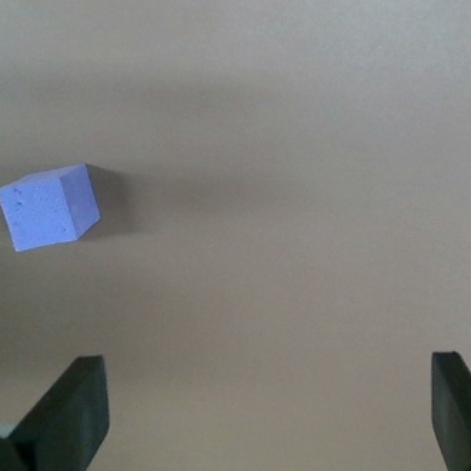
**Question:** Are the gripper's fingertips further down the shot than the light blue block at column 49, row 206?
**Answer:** Yes.

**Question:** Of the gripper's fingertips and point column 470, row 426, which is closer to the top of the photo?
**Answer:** The gripper's fingertips.

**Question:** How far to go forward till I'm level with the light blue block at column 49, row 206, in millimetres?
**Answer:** 328 millimetres.

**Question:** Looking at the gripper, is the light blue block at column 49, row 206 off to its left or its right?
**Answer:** Left.

